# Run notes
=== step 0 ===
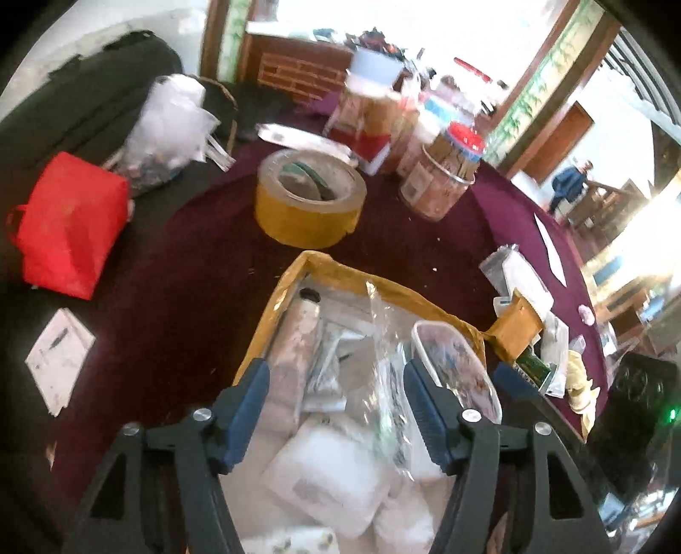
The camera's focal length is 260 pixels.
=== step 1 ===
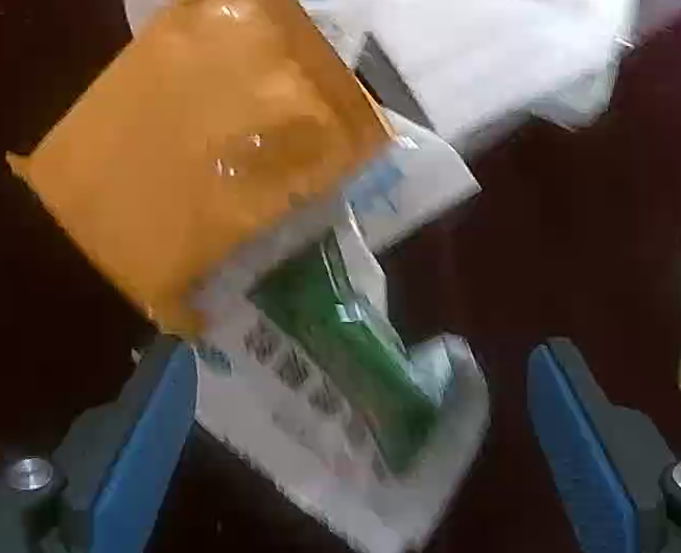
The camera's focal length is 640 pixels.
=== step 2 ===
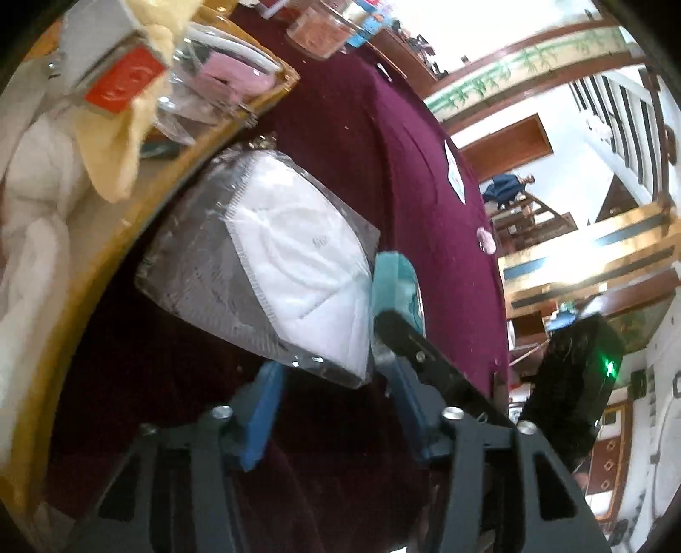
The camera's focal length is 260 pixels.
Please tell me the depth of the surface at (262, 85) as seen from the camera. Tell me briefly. Maybe 0.101 m.
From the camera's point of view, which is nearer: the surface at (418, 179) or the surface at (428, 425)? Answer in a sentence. The surface at (428, 425) is in front.
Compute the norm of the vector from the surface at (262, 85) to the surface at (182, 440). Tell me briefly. ~0.159 m
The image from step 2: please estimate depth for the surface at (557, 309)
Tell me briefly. Roughly 1.754 m from the viewpoint.
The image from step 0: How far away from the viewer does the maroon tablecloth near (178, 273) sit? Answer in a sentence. Its depth is about 0.190 m.
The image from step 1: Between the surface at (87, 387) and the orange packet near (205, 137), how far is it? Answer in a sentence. My estimate is 0.069 m.
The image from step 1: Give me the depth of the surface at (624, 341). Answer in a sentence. The camera is 0.184 m from the surface at (624, 341).
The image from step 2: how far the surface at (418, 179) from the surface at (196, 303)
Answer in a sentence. It comes to 0.341 m.
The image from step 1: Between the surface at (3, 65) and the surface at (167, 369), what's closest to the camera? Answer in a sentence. It's the surface at (167, 369).
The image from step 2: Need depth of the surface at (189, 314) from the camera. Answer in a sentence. The depth is 0.098 m.
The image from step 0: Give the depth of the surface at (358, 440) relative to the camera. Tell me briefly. 0.153 m.
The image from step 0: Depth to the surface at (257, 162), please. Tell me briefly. Close to 0.278 m.
